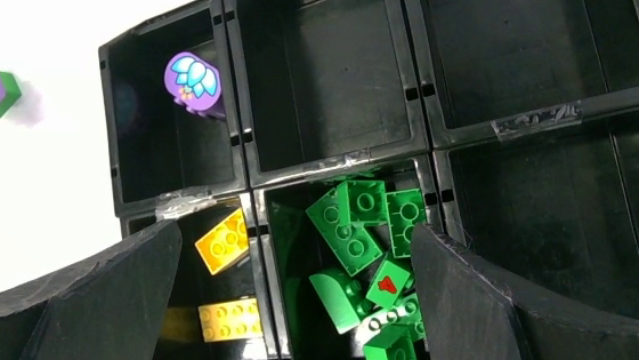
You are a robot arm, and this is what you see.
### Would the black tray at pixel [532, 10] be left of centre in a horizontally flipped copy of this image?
yes

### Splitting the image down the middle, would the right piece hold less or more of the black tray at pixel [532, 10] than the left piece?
more

